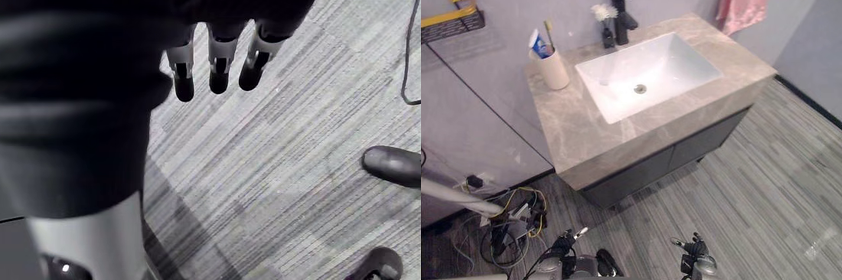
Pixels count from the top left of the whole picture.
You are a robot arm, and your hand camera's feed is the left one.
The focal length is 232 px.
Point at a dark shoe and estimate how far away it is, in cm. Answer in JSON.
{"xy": [398, 167], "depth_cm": 48.0}
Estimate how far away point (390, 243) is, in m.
0.507
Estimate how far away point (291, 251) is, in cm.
58.5
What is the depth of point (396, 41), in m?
0.528
